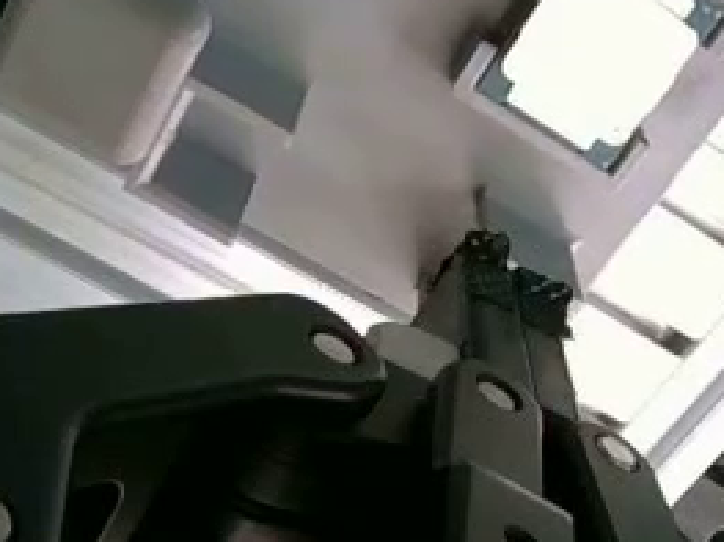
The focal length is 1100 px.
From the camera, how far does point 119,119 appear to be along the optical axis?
0.187 meters

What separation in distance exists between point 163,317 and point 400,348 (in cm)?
3.7

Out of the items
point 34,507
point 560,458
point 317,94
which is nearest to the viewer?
point 34,507

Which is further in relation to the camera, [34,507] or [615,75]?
[615,75]

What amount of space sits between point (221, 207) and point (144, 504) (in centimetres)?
21.6

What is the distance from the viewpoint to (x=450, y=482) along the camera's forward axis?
0.314 feet

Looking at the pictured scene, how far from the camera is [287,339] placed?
0.111 m

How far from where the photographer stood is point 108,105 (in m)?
0.185

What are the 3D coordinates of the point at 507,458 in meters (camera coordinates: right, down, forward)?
(0.015, 0.019, 0.108)

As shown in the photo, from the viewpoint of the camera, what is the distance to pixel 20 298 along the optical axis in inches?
14.61

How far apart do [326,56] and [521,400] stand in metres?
0.216

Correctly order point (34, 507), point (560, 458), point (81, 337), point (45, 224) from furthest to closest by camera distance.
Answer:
point (45, 224) > point (560, 458) > point (81, 337) > point (34, 507)

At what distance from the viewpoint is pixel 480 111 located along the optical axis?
315 mm

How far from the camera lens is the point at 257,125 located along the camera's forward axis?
0.954ft

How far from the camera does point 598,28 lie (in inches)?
11.78

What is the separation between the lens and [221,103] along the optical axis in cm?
28.9

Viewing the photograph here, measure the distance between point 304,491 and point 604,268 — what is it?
25.4cm

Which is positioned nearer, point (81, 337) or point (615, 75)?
point (81, 337)

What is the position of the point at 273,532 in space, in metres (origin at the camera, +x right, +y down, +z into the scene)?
(-0.009, 0.026, 0.109)

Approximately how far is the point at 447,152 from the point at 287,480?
9.21 inches

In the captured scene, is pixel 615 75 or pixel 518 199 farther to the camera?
pixel 518 199

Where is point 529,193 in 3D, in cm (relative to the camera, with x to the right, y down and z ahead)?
(5.1, -2.3, 33.7)
